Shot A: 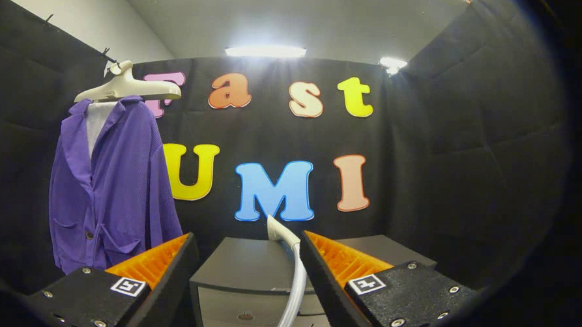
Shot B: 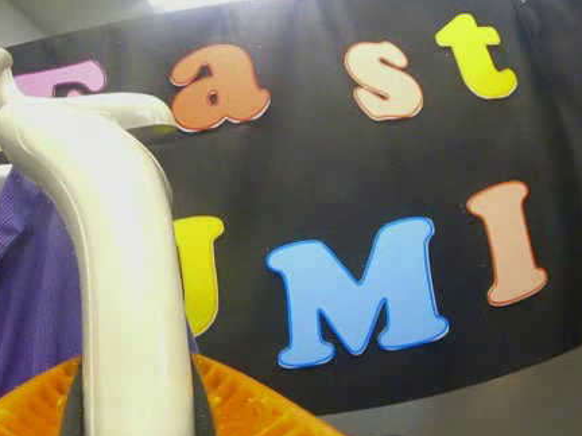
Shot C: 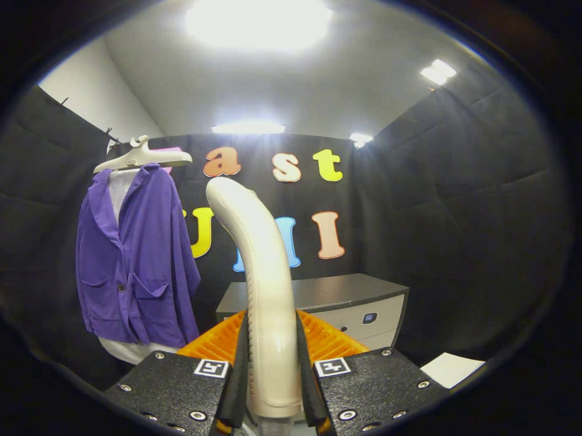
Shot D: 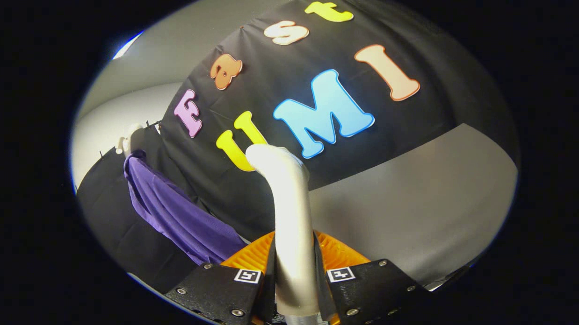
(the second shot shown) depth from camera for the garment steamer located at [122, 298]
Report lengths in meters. Approximately 0.117 m.
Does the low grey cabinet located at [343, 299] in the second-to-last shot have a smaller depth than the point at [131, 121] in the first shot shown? No.
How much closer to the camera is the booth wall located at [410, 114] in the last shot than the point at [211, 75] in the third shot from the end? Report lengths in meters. 0.573 m.
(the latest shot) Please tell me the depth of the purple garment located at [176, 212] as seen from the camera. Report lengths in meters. Approximately 0.261 m.
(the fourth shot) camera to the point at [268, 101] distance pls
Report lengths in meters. Approximately 0.652 m.
